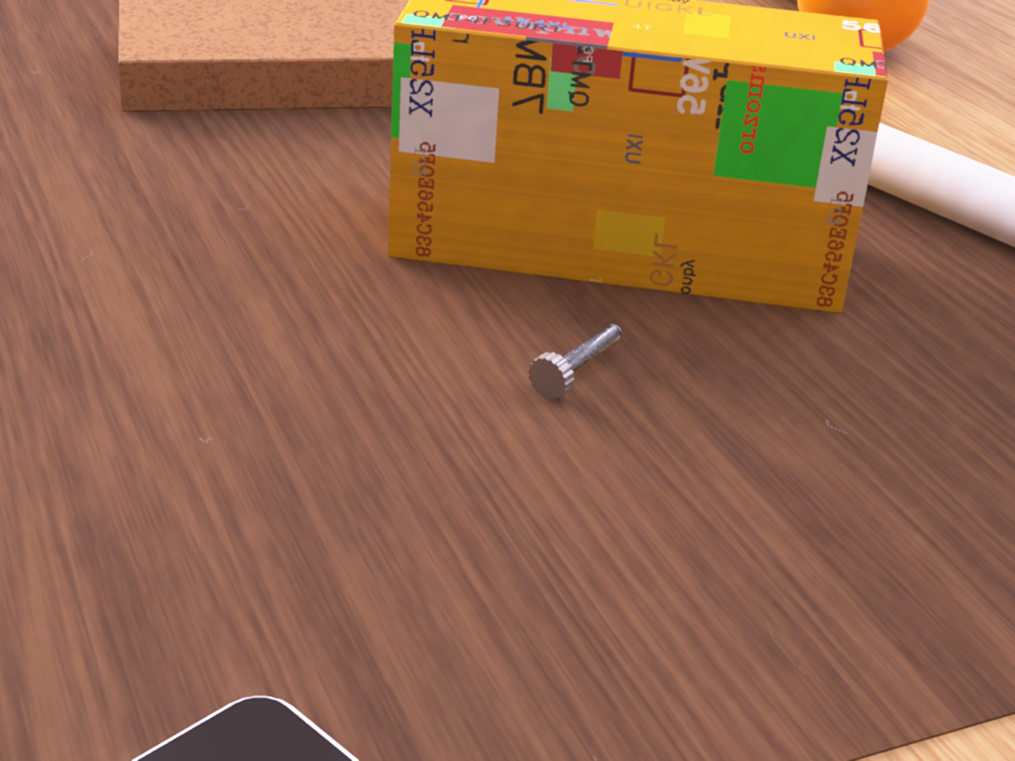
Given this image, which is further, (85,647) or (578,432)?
(578,432)

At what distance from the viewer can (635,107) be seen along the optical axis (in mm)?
537

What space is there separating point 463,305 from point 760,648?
18.9 cm

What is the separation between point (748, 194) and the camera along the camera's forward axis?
54.7cm

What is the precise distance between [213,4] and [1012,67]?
15.46 inches

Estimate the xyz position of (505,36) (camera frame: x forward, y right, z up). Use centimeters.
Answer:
(53.1, -0.1, 11.4)

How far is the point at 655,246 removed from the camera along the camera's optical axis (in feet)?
1.846

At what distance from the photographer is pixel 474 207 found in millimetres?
565

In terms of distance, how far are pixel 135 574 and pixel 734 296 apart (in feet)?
0.805

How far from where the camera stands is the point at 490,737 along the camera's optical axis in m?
0.378

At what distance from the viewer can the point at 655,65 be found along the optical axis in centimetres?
52.9

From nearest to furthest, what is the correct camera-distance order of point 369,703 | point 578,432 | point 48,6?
point 369,703 < point 578,432 < point 48,6

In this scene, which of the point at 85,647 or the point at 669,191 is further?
the point at 669,191

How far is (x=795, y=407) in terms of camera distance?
512 millimetres

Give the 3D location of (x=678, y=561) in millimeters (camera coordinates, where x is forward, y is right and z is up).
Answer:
(440, 47, -50)

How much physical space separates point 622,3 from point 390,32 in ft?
0.581

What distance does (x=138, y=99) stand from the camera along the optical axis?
676mm

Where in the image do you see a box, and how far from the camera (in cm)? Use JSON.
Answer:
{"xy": [636, 144], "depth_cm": 54.4}
